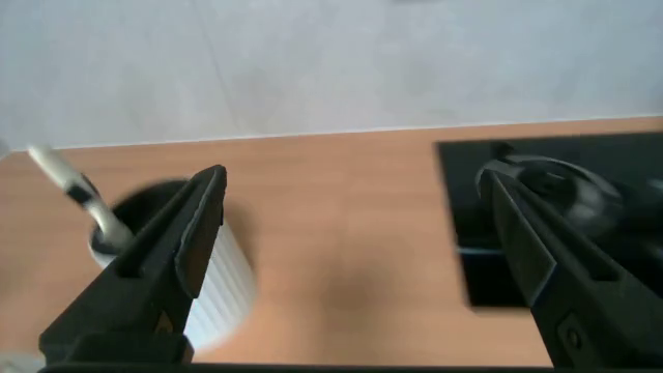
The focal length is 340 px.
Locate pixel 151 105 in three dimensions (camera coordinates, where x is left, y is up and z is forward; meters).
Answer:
(0.501, 0.232, 0.941)

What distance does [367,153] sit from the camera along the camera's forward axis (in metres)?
0.870

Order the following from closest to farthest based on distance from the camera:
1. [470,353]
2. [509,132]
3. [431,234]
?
[470,353] → [431,234] → [509,132]

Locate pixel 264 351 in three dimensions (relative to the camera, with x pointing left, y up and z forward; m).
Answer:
(0.096, -0.238, 0.490)

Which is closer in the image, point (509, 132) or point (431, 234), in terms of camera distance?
point (431, 234)

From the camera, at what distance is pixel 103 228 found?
15.75 inches

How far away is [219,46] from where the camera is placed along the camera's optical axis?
2.681 ft

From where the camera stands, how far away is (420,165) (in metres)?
0.804

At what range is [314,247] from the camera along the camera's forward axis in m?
0.640

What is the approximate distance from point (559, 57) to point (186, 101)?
36.68 inches

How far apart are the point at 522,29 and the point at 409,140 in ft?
1.134

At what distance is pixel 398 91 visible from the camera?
85.1 centimetres

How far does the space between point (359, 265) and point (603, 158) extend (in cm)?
59.9

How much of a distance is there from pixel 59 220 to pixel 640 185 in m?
1.282

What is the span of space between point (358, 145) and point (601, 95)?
60.3 cm

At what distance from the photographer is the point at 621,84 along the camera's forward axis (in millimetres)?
800

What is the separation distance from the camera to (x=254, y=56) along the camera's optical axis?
82.5 centimetres

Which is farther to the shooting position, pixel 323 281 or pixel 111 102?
pixel 111 102

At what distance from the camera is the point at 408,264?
580mm

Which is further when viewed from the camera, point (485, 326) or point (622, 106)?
point (622, 106)

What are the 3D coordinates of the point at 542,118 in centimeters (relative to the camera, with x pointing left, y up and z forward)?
(-54.7, 18.0, 87.1)

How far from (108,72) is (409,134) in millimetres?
819

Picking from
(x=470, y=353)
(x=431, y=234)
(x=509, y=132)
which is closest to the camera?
(x=470, y=353)
